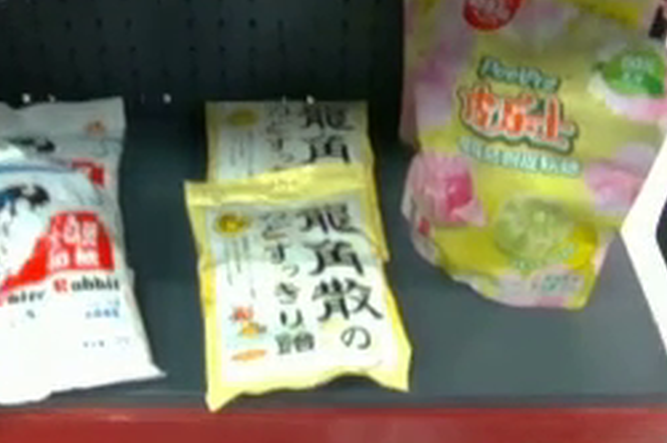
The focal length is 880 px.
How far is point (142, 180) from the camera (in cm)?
66.7
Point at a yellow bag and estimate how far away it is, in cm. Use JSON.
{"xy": [297, 300], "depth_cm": 56.3}
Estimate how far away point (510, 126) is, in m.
0.525
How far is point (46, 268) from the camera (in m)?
0.547
